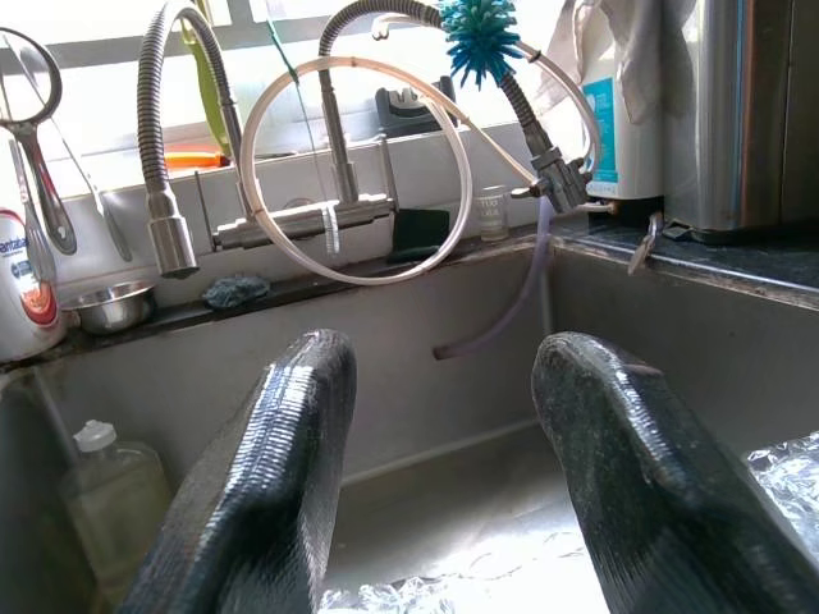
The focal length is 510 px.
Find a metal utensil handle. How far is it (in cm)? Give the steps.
Pixel: (55, 216)
Opposite edges: (22, 130), (69, 253)
Size in the image = √((69 - 22)² + (253 - 130)²) = 132 px
True size ≈ 11.7 cm
Distance from the camera = focal length × true size / size in the image = 510 × 11.7 / 132 = 45.2 cm
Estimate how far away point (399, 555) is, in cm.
47.6
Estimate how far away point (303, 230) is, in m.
0.518
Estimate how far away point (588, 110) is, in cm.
47.4
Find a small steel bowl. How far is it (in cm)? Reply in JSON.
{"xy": [111, 310], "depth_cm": 48.1}
